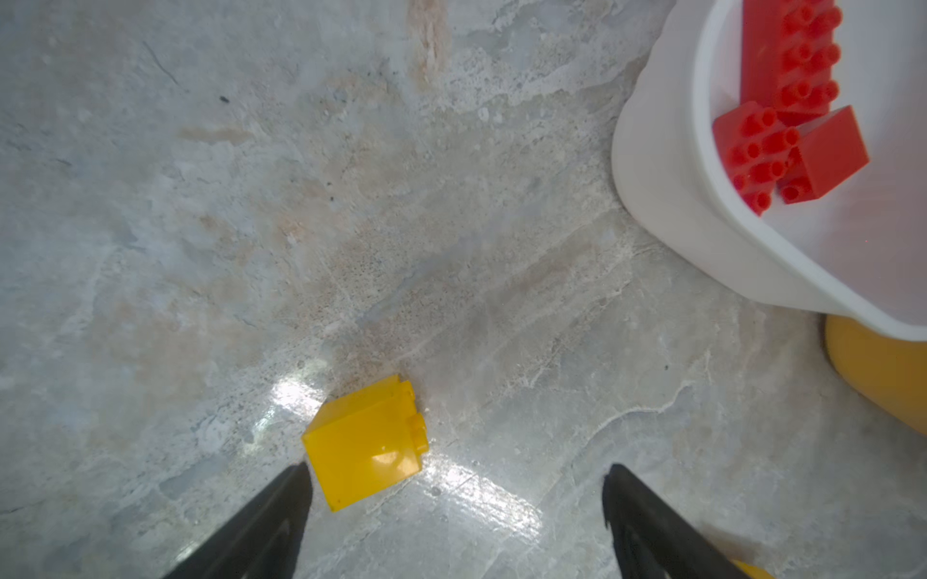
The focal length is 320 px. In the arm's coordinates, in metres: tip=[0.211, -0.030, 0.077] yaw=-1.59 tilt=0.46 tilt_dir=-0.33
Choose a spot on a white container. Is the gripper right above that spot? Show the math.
White container: pixel (832, 254)
Going straight down, the gripper lands at: (432, 400)
Gap right in the picture: about 0.220 m
Gap up in the picture: about 0.069 m
Picture right, in the arm's axes = (cos(yaw), sin(yaw)) = (cos(-1.59), sin(-1.59)) = (-0.019, -1.000)
Picture up, in the arm's axes = (-sin(yaw), cos(yaw)) = (1.000, -0.019)
Move = gap right * picture right + gap up * picture up = 0.220 * (-0.019, -1.000) + 0.069 * (1.000, -0.019) = (0.065, -0.221) m
Goal = tip + move = (0.211, -0.030) + (0.065, -0.221) = (0.276, -0.251) m
Length of the move = sqrt(0.065^2 + (-0.221)^2) = 0.230 m
Lined up (within 0.02 m)? 0.230 >= 0.02, so no
